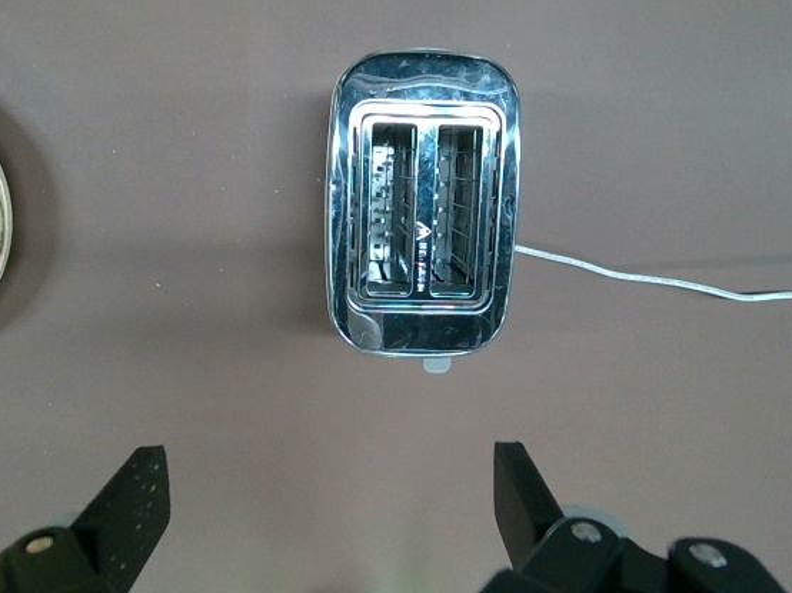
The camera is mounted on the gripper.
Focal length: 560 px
Q: Find the toaster. Give the pixel, then the depth in cm. Write 'NOT_FOUND' for anything that's not in the picture.
A: [422, 206], 44.4 centimetres
